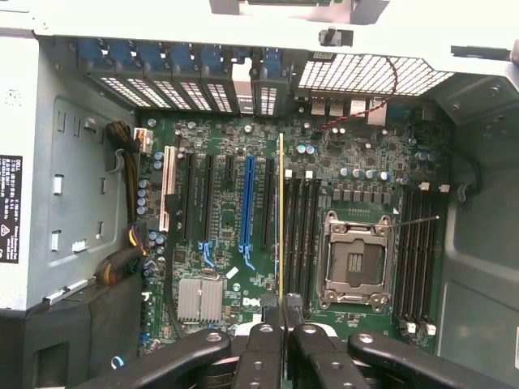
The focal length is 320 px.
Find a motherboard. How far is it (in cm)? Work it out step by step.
Pixel: (355, 188)
Endpoints: (145, 227), (443, 227)
Apparent size = 443 − 145 = 298 px
Physical size ≈ 31.2 cm
Depth = focal length × physical size ÷ apparent size = 320 × 31.2 ÷ 298 = 33.5 cm
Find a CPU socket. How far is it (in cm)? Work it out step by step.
Pixel: (355, 250)
Endpoints: (351, 303), (357, 222)
Apparent size = √((357 − 351)² + (303 − 222)²) = 81 px
Physical size ≈ 8.4 cm
Depth = focal length × physical size ÷ apparent size = 320 × 8.4 ÷ 81 = 33.2 cm
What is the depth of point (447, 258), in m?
0.328
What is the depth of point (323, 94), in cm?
30.3
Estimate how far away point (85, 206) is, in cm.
25.2
